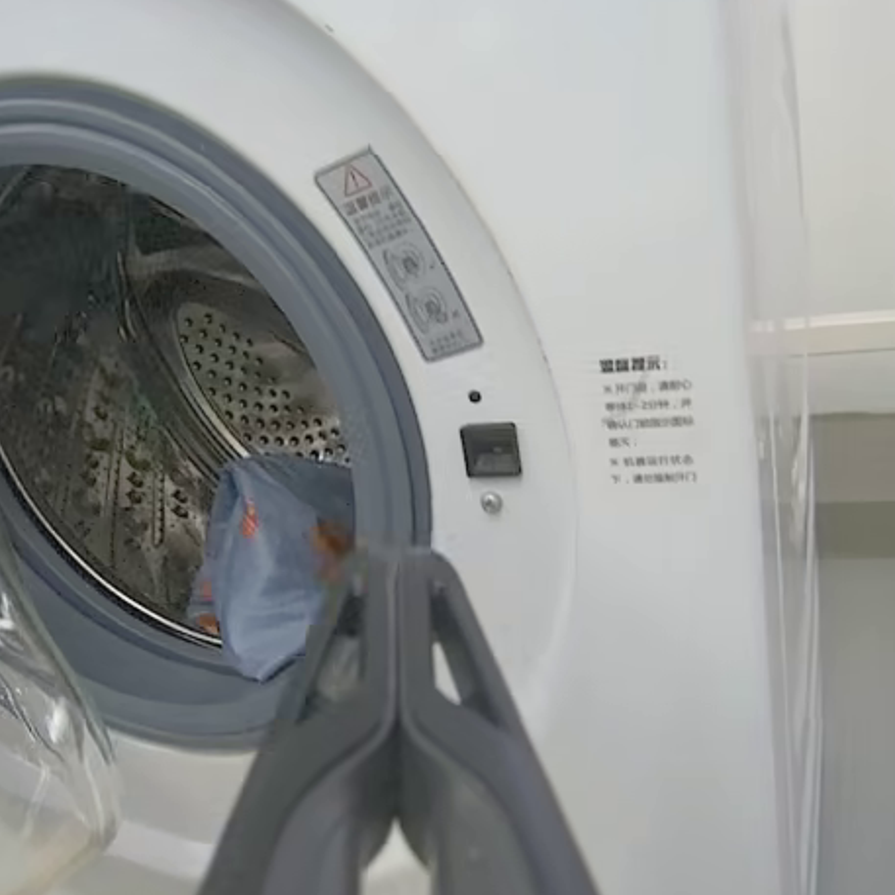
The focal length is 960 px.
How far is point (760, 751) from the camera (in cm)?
34.1
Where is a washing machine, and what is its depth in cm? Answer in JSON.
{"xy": [155, 42], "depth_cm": 34.8}
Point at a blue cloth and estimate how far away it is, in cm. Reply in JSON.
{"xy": [277, 541], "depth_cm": 52.4}
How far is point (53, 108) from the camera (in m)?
0.37
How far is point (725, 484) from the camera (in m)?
0.31
